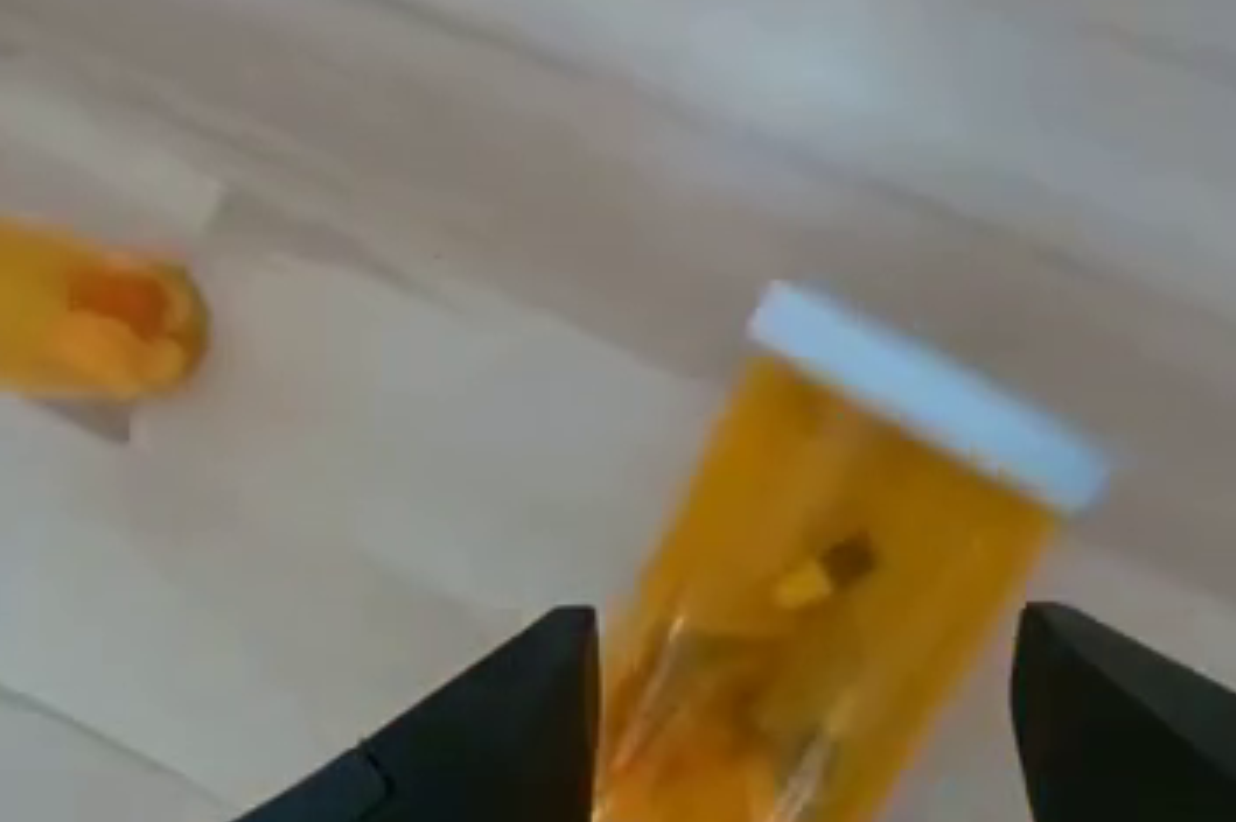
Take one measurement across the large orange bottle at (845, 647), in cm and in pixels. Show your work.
Actual span ≈ 4.2 cm
Edge pixels: (657, 554), (948, 699)
Apparent span = sqrt((948 - 657)^2 + (699 - 554)^2) = 325 px
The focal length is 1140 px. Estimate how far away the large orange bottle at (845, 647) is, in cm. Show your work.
Depth = focal length * actual span / apparent span = 1140 * 4.2 / 325 = 14.7 cm
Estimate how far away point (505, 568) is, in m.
0.165
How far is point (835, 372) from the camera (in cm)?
13.9
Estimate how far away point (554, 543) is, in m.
0.164
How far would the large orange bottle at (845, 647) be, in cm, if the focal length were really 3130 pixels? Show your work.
Depth = focal length * actual span / apparent span = 3130 * 4.2 / 325 = 40.4 cm
